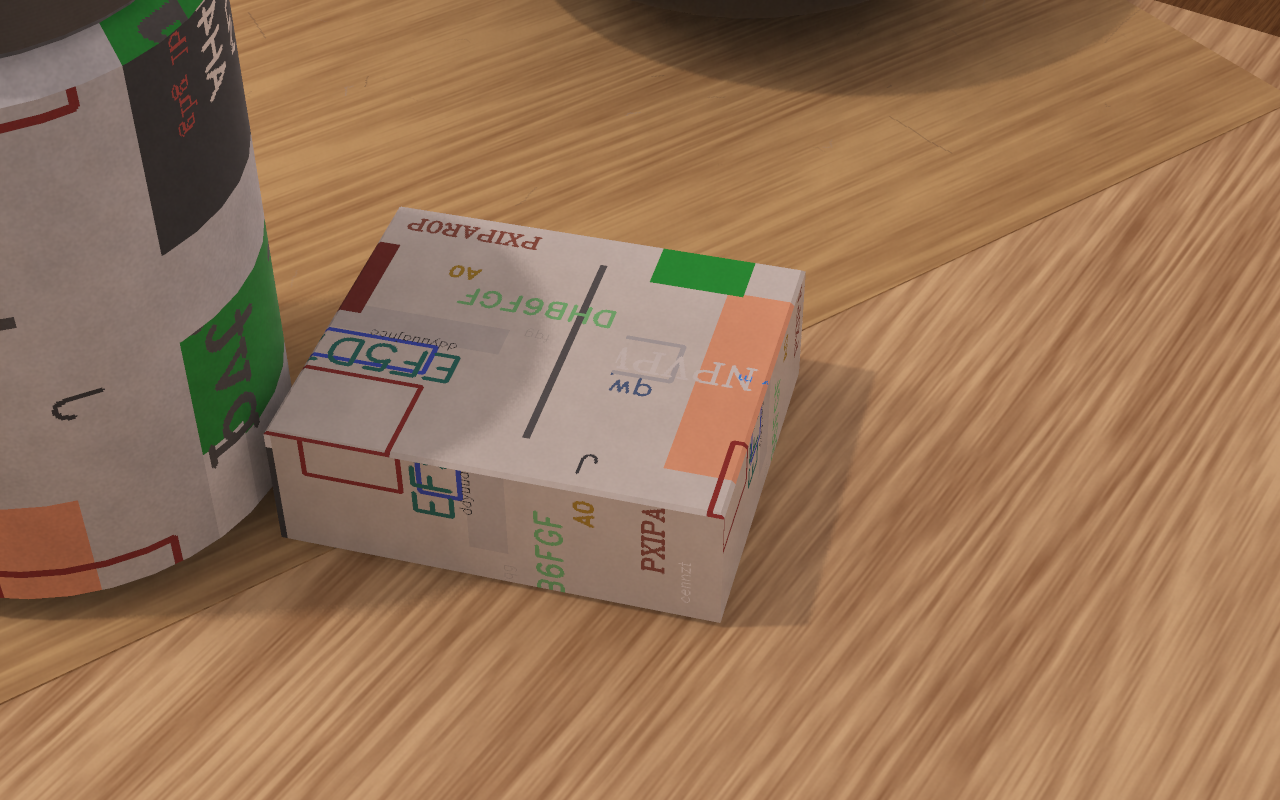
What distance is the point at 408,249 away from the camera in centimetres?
41.2

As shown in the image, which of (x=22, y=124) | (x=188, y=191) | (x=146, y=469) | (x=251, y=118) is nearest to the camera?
(x=22, y=124)

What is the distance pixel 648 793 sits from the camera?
34.4 cm

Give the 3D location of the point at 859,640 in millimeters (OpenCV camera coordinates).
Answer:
(41, 45, 370)

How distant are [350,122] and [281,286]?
67mm

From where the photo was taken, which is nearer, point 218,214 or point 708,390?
point 218,214

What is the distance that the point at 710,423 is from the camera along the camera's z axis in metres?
0.372

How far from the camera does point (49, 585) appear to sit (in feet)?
1.208

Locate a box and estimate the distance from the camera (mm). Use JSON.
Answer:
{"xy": [543, 411], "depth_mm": 374}

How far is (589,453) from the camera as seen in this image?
36.6 centimetres

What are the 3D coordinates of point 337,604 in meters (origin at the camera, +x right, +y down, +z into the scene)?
(-0.058, 0.039, 0.378)

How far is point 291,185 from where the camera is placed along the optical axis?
47.9 cm

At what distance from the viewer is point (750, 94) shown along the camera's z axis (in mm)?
508

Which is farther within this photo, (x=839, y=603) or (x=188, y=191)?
(x=839, y=603)

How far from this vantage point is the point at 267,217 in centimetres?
46.9

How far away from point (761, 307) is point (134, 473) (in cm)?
12.6

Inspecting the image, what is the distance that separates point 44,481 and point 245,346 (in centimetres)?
4.4

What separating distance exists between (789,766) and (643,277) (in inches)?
4.28
